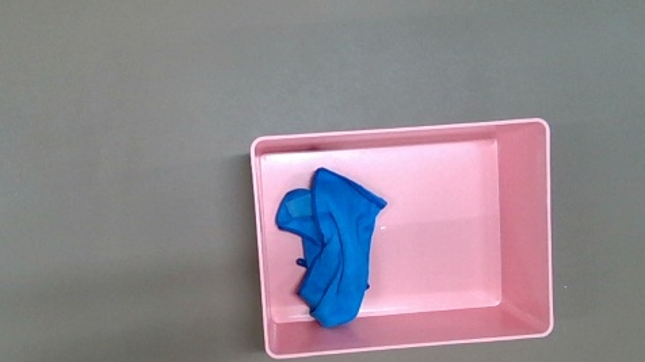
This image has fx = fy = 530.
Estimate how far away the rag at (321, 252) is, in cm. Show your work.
Physical size ≈ 17.1 cm
Edges: (309, 311), (338, 174)
Size in the image = √((338 - 309)² + (311 - 174)²) = 140 px
Distance = focal length · physical size / size in the image = 530 · 17.1 / 140 = 64.7 cm
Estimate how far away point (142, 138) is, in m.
0.640
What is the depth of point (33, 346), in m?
0.663
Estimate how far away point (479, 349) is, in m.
0.677
